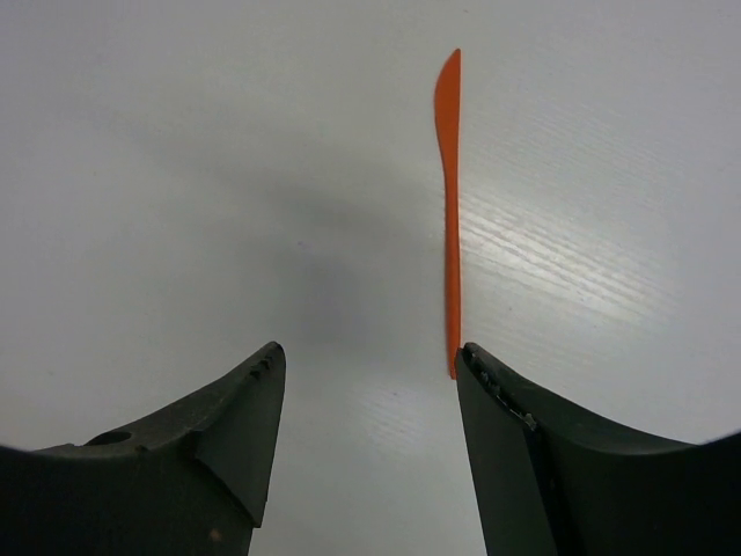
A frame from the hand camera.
Query: How deep is the orange utensil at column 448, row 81 relative to the fingertips, in the gripper's pointing direction?
Result: Estimated 17.3 cm.
Query: With respect to the gripper, is the orange utensil located on the left or on the right?
Result: Confirmed: right.
